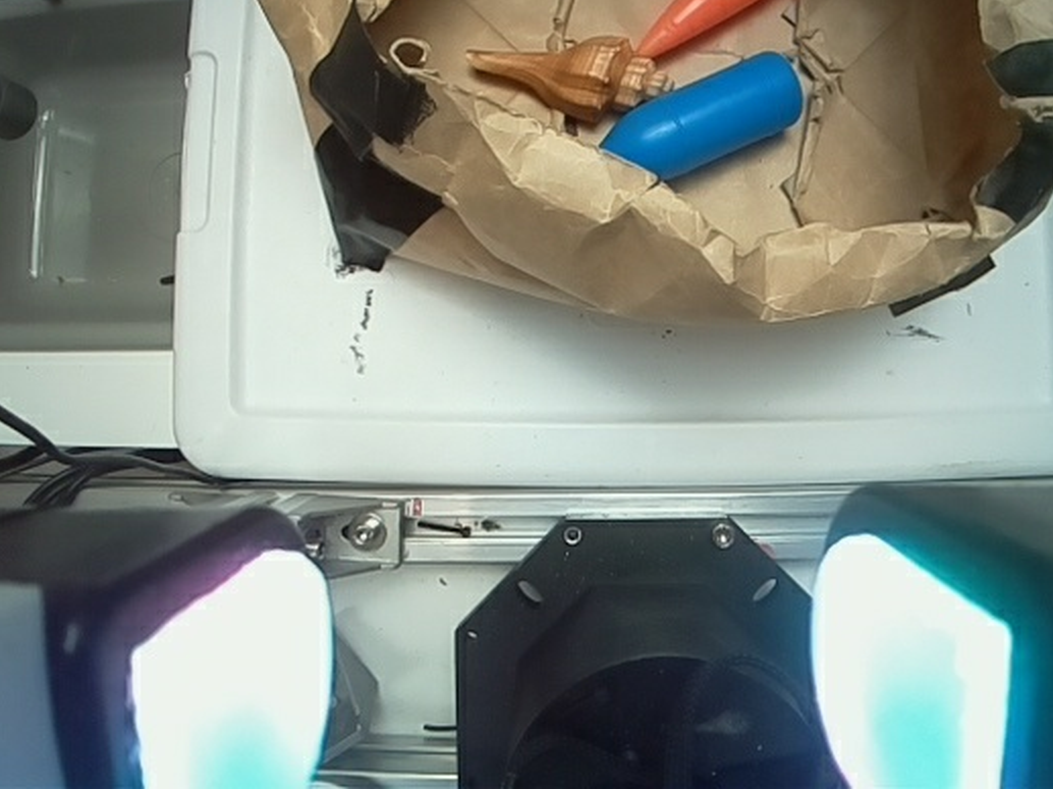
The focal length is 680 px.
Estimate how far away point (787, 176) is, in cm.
29.1
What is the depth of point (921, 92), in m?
0.29
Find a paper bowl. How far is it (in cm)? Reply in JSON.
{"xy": [542, 196], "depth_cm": 18.2}
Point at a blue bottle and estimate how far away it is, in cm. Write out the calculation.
Location: (713, 115)
Opposite edges: (688, 83), (721, 160)
Span in pixels = √((721 - 688)² + (160 - 83)²) = 84 px
Physical span ≈ 3.4 cm
Distance = focal length × physical span / span in pixels = 680 × 3.4 / 84 = 27.5 cm
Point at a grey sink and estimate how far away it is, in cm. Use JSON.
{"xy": [49, 196], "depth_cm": 30.6}
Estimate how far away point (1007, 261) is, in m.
0.28
